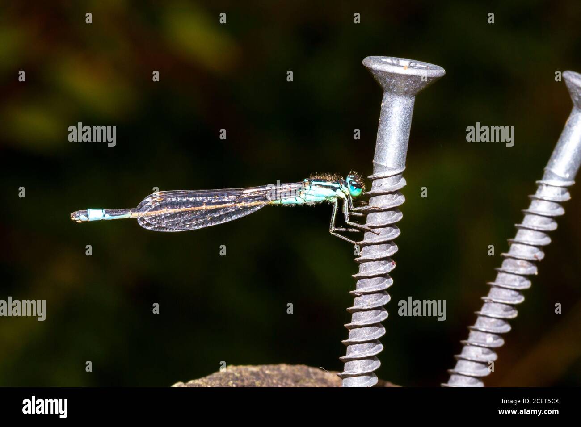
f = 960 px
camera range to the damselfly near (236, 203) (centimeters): 12
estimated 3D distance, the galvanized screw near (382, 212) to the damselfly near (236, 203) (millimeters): 36
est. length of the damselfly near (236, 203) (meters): 0.04
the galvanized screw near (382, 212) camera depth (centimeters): 9
